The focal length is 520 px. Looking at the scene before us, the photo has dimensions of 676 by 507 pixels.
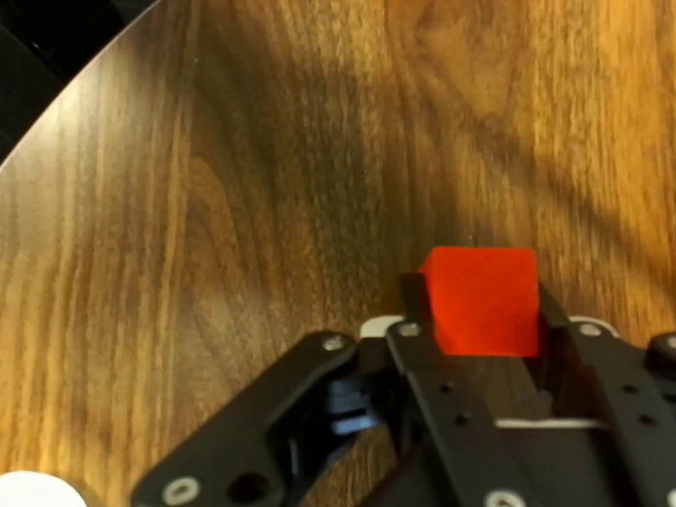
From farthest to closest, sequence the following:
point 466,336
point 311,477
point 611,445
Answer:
point 466,336 → point 311,477 → point 611,445

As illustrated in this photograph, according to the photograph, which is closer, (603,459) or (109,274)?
(603,459)

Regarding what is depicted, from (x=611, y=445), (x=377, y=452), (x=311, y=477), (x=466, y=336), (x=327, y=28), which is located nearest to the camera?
(x=611, y=445)

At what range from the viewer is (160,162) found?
0.661ft

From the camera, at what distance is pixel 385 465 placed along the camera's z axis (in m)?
0.193

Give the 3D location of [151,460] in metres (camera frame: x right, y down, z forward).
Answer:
(-0.065, 0.073, 0.186)

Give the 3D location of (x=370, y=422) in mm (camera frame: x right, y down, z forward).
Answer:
(8, 40, 122)

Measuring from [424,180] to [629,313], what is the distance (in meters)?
0.103

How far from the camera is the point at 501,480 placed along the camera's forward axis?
0.233 feet

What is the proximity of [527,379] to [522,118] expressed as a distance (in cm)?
11.0

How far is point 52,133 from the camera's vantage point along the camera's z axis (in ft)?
0.655

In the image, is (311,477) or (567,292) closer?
(311,477)

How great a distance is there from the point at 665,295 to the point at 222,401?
0.611ft

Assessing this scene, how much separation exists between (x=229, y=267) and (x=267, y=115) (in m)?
0.062

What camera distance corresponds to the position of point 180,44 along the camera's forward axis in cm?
20.9

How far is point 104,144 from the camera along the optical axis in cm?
20.1

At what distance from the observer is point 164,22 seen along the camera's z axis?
0.210m

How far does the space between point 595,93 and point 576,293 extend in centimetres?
9.0

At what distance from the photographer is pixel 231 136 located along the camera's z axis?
20.5 centimetres

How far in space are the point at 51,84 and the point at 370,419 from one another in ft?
4.490

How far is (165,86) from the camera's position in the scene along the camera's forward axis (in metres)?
0.206

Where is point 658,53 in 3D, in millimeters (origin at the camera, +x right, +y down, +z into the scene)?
(148, -92, 229)

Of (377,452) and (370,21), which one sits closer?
(377,452)
